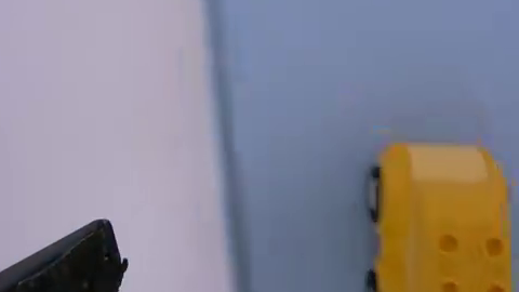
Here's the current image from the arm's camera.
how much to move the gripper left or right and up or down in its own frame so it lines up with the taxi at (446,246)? right: 46 mm and down: 53 mm
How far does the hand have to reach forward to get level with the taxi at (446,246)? 49 mm
